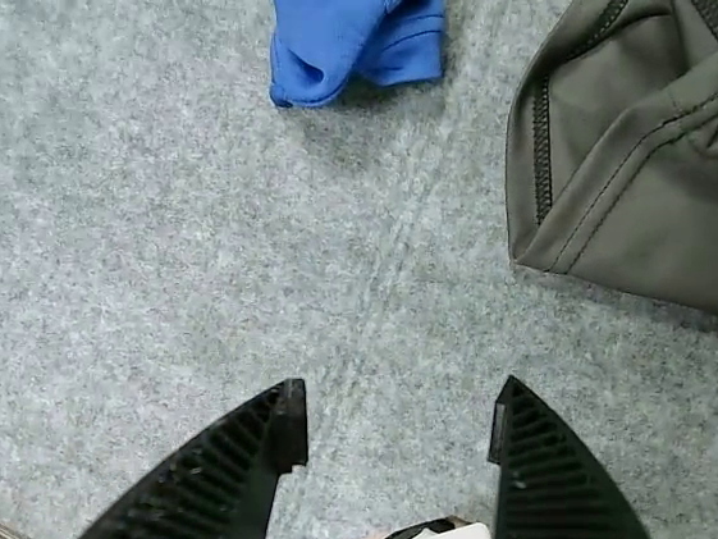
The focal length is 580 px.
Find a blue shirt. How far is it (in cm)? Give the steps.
Pixel: (356, 44)
Opposite edges: (270, 53), (440, 53)
Apparent size = 440 − 270 = 170 px
Actual size ≈ 6.9 cm
Depth = focal length × actual size / apparent size = 580 × 6.9 / 170 = 23.5 cm
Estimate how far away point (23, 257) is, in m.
0.297
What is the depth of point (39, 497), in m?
0.302
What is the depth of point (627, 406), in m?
0.234
